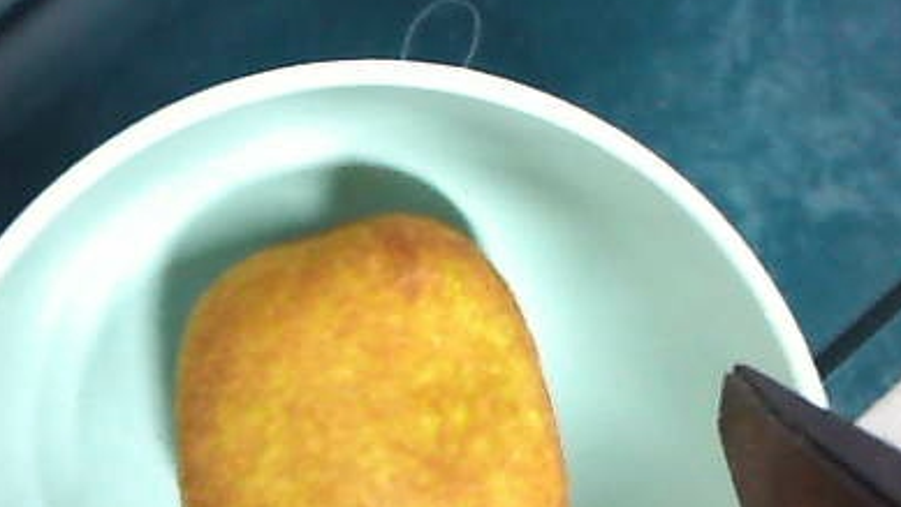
If I'm the end effector, what's the offset to the orange-brown fruit from my fingertips? Measure in inches. 0.2 in to the right, 0.7 in down, 0.6 in forward.
From the camera, how far is the bowl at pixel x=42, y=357? Measure in inches. 6.6 in.
how much left or right till im lined up with the bowl
Measure in inches. 1.9 in to the left.
